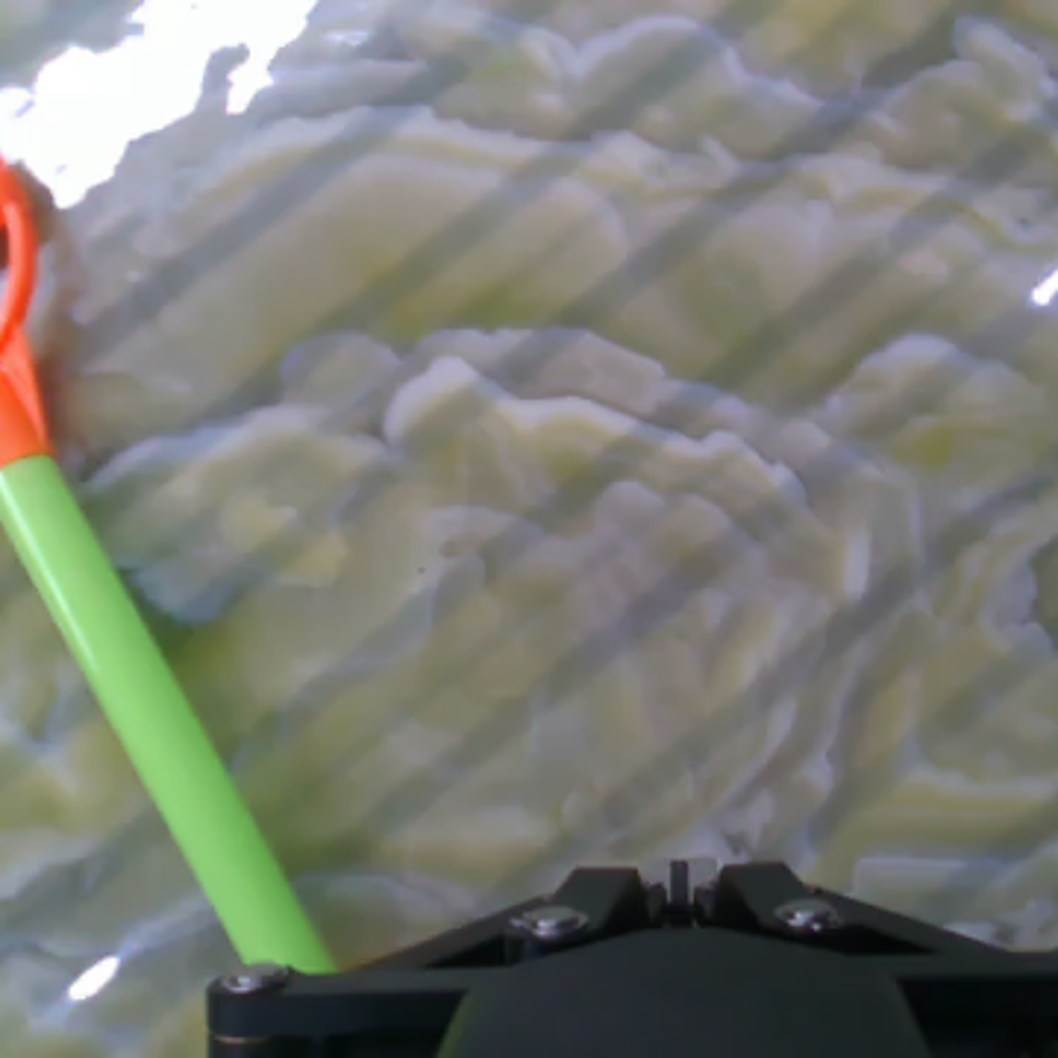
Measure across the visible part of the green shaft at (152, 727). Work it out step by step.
Actual size ≈ 2.0 cm
Opposite edges: (124, 743), (190, 706)
Apparent size = √((190 - 124)² + (743 - 706)²) = 76 px
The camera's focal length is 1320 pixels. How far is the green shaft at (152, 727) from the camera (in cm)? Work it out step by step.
Depth = focal length × actual size / apparent size = 1320 × 2.0 / 76 = 34.7 cm
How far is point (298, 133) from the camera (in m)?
0.384
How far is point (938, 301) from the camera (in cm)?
38.6
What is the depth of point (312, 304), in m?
0.384
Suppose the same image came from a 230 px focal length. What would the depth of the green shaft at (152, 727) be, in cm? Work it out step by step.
Depth = focal length × actual size / apparent size = 230 × 2.0 / 76 = 6.1 cm
